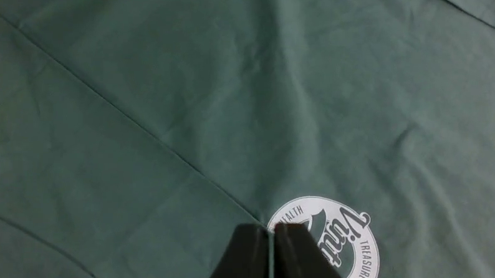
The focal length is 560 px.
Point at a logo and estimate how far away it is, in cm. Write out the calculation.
Position in the image: (338, 225)
Edge pixels: (290, 200), (378, 267)
Span in the image = √((378 - 290)² + (267 - 200)²) = 111 px
Real span ≈ 7.3 cm
Distance from the camera = focal length × real span / span in the image = 560 × 7.3 / 111 = 36.8 cm
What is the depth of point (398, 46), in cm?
47.2
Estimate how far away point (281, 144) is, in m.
0.415
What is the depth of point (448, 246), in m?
0.387
